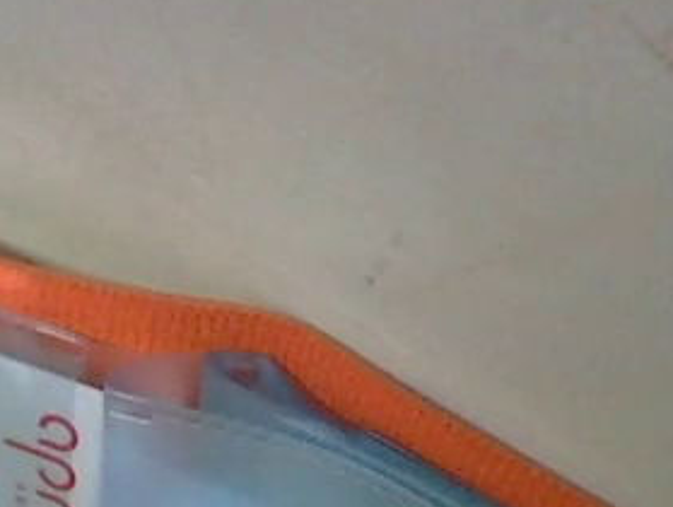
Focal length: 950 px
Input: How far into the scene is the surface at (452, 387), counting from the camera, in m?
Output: 0.088 meters
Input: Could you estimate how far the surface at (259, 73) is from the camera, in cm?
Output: 9.5 centimeters
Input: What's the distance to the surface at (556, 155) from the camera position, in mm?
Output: 76 millimeters
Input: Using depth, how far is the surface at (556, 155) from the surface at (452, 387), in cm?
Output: 2.5 centimeters
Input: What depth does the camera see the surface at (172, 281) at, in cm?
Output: 11.1 centimeters
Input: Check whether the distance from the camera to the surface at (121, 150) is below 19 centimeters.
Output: Yep
